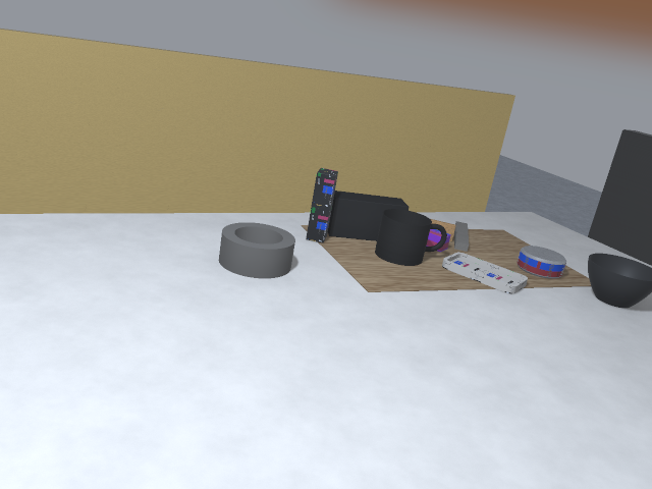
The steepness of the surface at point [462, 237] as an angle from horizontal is 3 deg.
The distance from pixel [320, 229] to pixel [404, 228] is 15.4 centimetres.
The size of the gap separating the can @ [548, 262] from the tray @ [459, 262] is 5.6 centimetres.
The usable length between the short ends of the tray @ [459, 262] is 12.6 centimetres.
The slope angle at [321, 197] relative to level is 90 deg.
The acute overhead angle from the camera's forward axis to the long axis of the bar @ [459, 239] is 8 deg.
